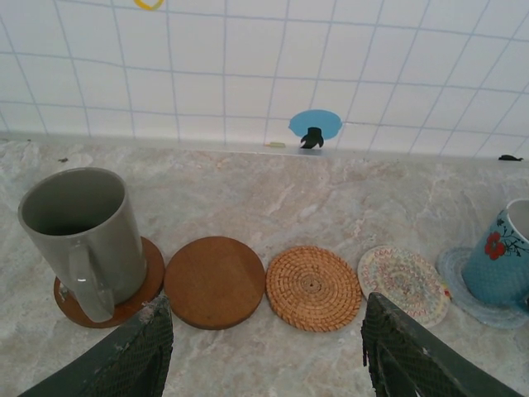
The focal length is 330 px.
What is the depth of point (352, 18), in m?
0.438
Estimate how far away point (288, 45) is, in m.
0.460
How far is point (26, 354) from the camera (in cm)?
29.1
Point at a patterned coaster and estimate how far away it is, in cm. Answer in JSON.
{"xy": [393, 272], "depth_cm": 38.2}
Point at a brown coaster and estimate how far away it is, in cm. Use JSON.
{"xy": [312, 289], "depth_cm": 35.8}
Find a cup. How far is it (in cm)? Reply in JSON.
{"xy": [76, 215], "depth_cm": 30.5}
